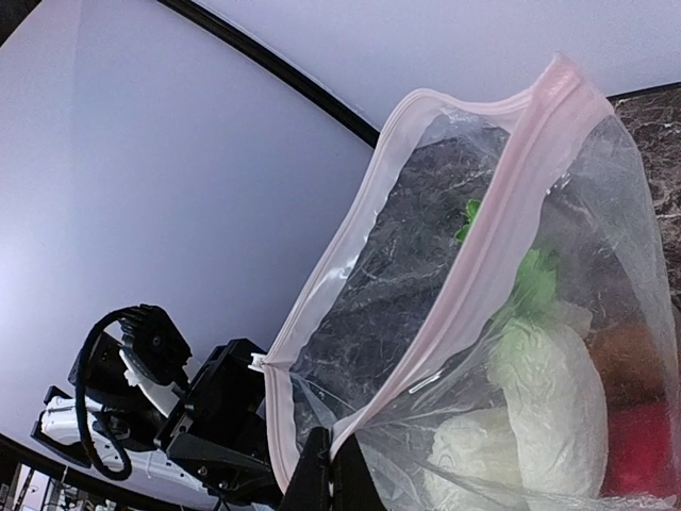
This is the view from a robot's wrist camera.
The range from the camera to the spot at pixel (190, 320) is 0.681 m.
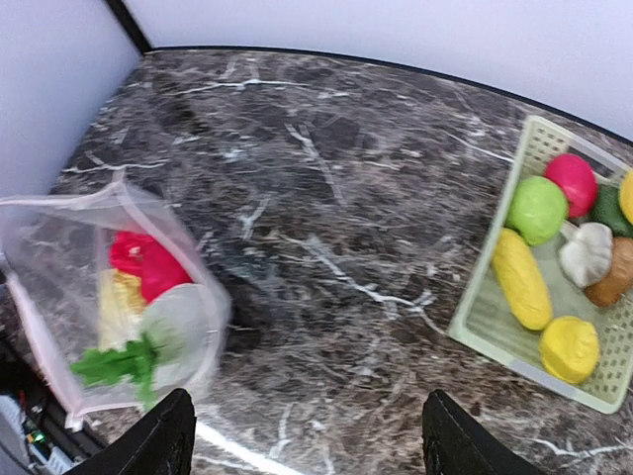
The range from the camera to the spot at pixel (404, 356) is 0.345 m.
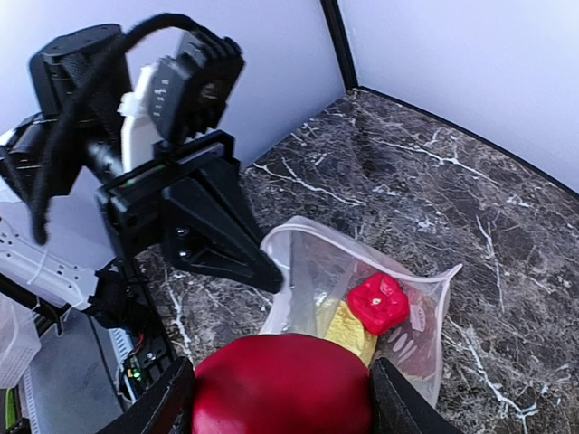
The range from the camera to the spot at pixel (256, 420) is 0.074 m.
